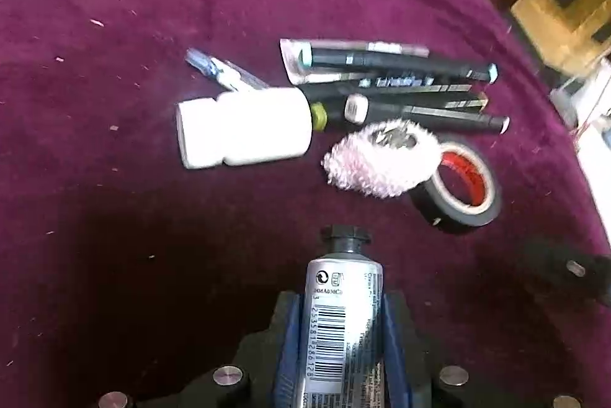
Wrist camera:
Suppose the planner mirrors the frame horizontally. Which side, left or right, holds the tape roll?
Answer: left
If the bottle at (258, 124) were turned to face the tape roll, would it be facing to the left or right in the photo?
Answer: right
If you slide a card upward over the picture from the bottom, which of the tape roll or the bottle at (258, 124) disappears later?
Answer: the bottle
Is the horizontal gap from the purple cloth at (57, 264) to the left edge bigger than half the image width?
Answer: no
